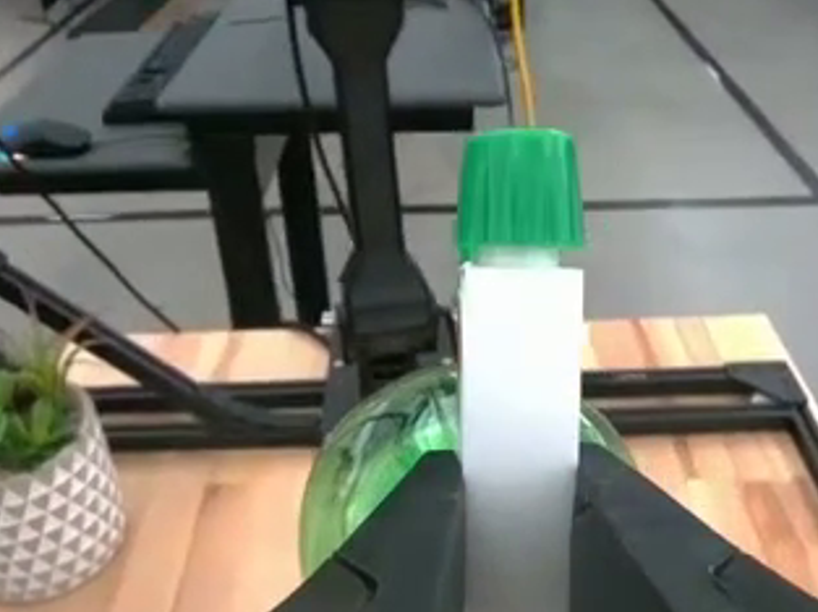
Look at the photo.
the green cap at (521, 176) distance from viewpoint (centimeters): 9.6
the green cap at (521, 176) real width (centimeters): 1.3
